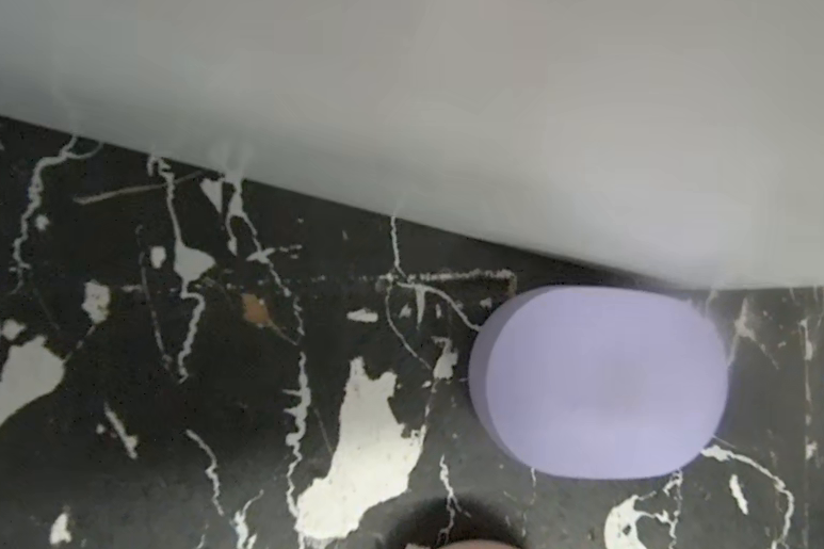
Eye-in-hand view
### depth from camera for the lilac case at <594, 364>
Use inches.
about 6.2 in

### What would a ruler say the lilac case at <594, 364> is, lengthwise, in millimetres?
about 61 mm

